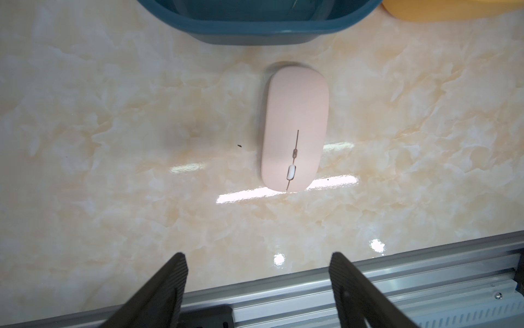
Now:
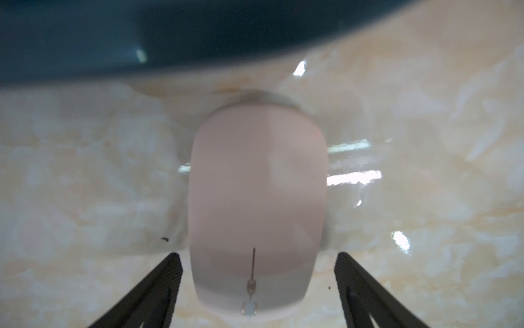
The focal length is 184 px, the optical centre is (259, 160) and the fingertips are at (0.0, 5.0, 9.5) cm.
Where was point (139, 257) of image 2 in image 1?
[222, 158]
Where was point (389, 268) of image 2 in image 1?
[359, 165]
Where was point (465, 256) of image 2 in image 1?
[396, 158]
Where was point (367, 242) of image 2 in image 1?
[347, 148]
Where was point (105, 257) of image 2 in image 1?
[202, 158]
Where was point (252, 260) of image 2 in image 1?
[297, 137]
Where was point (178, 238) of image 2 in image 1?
[247, 144]
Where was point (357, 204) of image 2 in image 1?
[341, 124]
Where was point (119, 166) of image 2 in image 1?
[222, 100]
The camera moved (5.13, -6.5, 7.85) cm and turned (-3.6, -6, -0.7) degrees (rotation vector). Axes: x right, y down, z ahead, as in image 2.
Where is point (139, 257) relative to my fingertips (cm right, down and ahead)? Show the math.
In image 1: (222, 158)
Lens distortion: small
Without the rotation = (222, 158) rotated by (3.6, 6, 0.7) degrees = (242, 146)
Disparity in y = 146 - 257 = -111 px
Pixels from centre = 146 - 160 = -14 px
Depth = (focal length × move down - pixels from centre × move ahead) / disparity = (184 × (-6.5) - (-14) × 7.85) / (-111) = (-1196 - (-109.9)) / (-111) = -1086.1 / (-111) = 9.8 cm
Right of the camera ≈ -6.5 cm
Down from the camera ≈ 4.9 cm
From the fingertips = (right, down, depth) - fingertips = (-6.5, 4.9, 9.8) - (0.0, 5.0, 9.5) = (-6.5, -0.1, 0.3) cm
Between the fingers? no
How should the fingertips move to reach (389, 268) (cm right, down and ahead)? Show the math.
In image 1: (359, 165)
Lens distortion: small
Without the rotation = (359, 165) rotated by (3.6, 6, 0.7) degrees = (386, 155)
Disparity in y = 155 - 268 = -113 px
Pixels from centre = 155 - 160 = -5 px
Depth = (focal length × move down - pixels from centre × move ahead) / disparity = (184 × (-6.5) - (-5) × 7.85) / (-113) = (-1196 - (-39.25)) / (-113) = -1156.75 / (-113) = 10.2 cm
Right of the camera ≈ 7.2 cm
Down from the camera ≈ 5.6 cm
From the fingertips = (right, down, depth) - fingertips = (7.2, 5.6, 10.2) - (0.0, 5.0, 9.5) = (7.2, 0.6, 0.7) cm
Between the fingers? no
